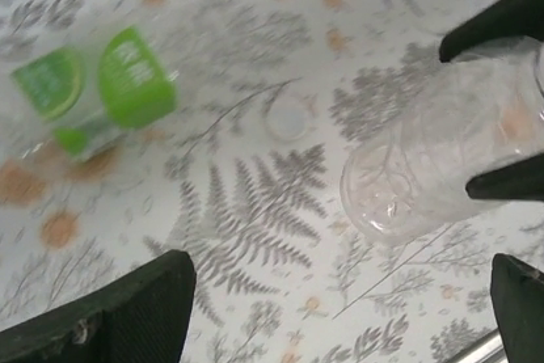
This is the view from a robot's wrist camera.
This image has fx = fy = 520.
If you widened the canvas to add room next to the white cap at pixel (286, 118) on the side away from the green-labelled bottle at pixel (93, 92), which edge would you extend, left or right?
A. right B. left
A
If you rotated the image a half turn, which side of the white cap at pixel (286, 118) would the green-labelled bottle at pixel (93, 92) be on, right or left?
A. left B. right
B
